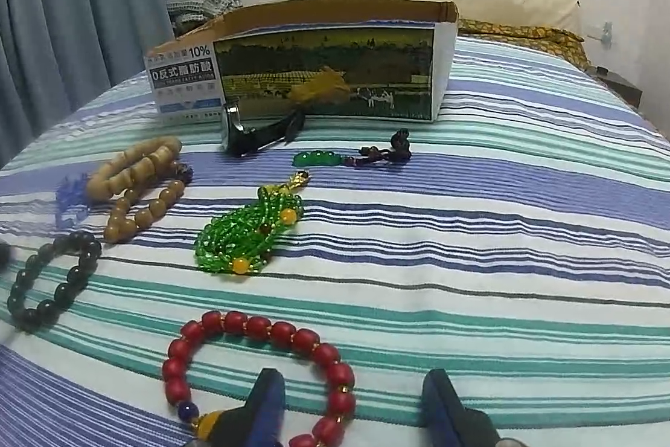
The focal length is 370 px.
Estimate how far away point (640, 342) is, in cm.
12.5
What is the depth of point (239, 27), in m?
0.395
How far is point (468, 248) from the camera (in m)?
0.172
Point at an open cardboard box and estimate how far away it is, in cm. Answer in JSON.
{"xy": [322, 67], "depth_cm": 25.9}
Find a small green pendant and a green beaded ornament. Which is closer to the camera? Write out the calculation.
Small green pendant: pixel (316, 157), depth: about 23.4 cm
Green beaded ornament: pixel (244, 235), depth: about 16.9 cm
Depths: 16.9 < 23.4
Closer to the camera: green beaded ornament
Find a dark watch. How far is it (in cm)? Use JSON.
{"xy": [249, 136], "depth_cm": 24.3}
